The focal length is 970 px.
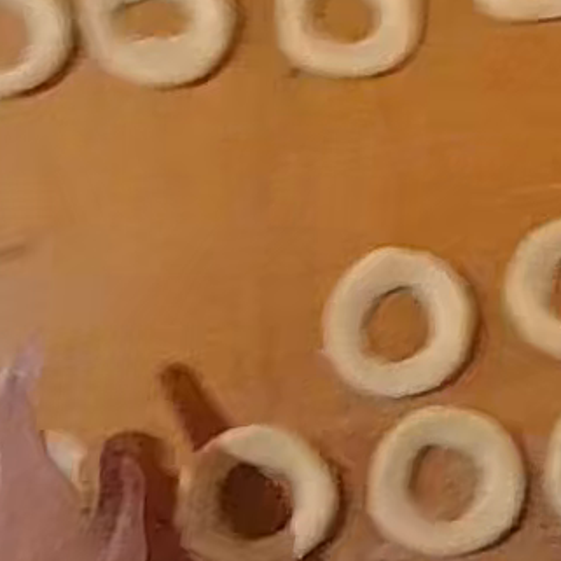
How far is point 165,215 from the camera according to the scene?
1.923 feet

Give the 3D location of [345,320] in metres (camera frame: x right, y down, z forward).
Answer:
(0.036, 0.022, 0.540)

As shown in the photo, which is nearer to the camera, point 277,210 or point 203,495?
point 203,495

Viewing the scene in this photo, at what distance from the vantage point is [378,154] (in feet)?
1.939

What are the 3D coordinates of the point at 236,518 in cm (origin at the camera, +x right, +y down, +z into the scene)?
(-2.3, 12.6, 52.0)

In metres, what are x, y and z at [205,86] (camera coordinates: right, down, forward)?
(-0.045, -0.117, 0.589)

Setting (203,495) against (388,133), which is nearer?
(203,495)

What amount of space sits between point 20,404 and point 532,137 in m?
0.333

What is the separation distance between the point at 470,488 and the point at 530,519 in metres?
0.036

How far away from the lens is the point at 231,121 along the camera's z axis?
1.936 feet

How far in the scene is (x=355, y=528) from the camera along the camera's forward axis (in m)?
0.519

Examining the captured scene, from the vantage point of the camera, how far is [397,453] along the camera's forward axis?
526mm

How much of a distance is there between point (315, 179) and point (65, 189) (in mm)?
147

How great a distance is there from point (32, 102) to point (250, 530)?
0.903 ft

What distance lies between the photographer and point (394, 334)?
1.755 feet

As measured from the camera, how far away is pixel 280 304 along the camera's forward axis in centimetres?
57.3

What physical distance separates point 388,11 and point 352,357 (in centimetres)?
21.4

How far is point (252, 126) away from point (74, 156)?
0.348ft

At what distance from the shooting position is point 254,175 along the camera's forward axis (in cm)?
59.1

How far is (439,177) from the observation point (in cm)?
58.7

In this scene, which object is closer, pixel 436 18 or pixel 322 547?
pixel 322 547
